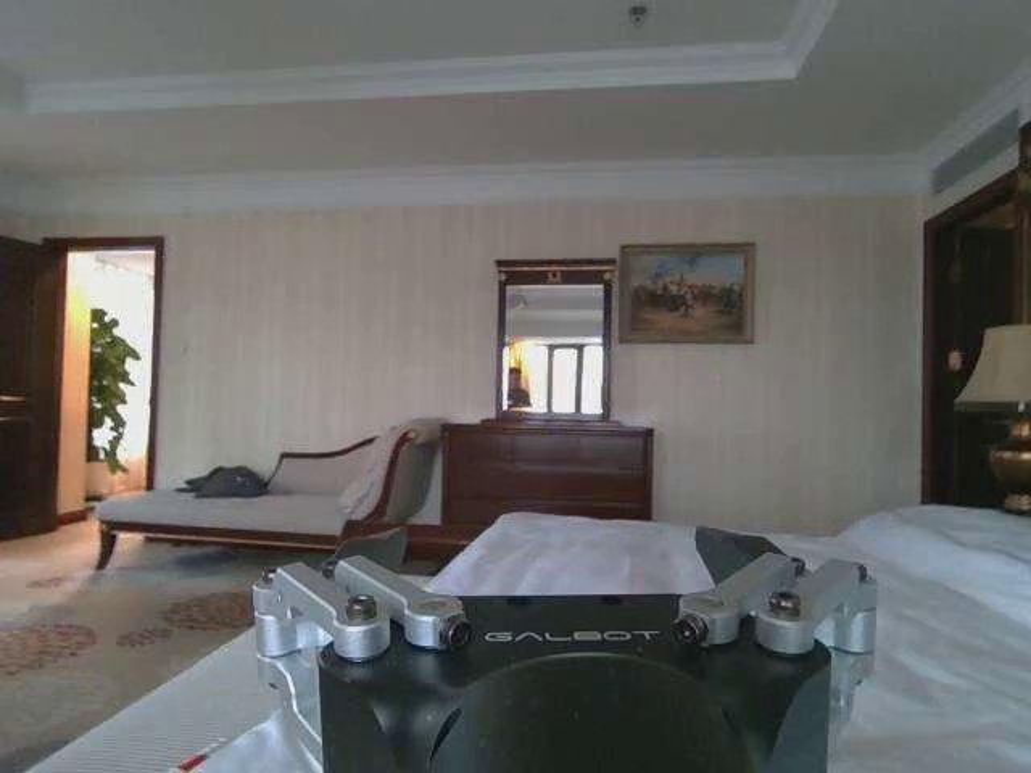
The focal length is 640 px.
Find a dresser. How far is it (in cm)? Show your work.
Location: (577, 467)
Edges: (443, 473), (651, 473)
Size in pixels = 651 - 443 = 208 px
Actual size: about 113.8 cm
Distance from the camera = focal length * actual size / size in pixels = 640 * 113.8 / 208 = 350.2 cm
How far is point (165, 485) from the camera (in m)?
4.226
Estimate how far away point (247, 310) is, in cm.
419.7
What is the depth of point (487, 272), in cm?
401.1
